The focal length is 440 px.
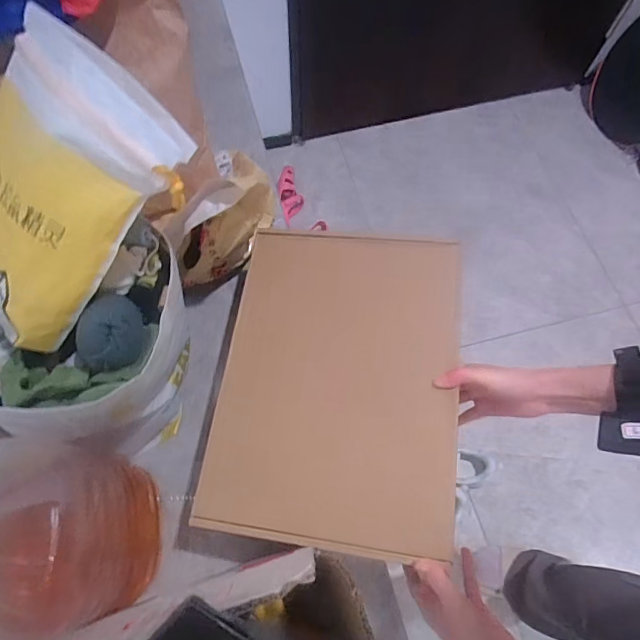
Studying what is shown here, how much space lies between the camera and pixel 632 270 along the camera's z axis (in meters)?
1.338

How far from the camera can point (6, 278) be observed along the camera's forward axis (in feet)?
1.256

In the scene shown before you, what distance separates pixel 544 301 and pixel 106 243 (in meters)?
1.196

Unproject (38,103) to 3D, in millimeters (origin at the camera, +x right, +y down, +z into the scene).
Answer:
(-222, -169, 350)

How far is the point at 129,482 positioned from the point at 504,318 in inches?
42.01

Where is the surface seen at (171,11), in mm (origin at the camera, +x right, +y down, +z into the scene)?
(-167, -343, 510)

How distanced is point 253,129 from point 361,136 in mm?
756

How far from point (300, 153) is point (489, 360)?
826 millimetres

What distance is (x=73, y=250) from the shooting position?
1.243ft

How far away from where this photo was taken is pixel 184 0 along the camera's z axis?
2.745 feet

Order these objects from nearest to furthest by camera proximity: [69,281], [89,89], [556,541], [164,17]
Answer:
[89,89] < [69,281] < [164,17] < [556,541]

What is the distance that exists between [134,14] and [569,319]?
1207 mm

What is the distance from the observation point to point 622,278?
132.3cm

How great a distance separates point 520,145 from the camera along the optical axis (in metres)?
1.514

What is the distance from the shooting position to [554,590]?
0.708 metres

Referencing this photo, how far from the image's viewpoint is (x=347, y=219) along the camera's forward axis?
1.393m

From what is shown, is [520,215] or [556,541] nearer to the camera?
[556,541]

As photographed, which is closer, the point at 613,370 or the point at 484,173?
the point at 613,370

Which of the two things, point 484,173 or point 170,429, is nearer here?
point 170,429

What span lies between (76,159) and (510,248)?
122.4cm

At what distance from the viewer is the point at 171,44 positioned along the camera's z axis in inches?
20.82

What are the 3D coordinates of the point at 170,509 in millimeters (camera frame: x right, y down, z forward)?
(-195, 246, 548)

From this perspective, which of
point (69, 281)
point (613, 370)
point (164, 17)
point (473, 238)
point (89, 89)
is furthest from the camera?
point (473, 238)
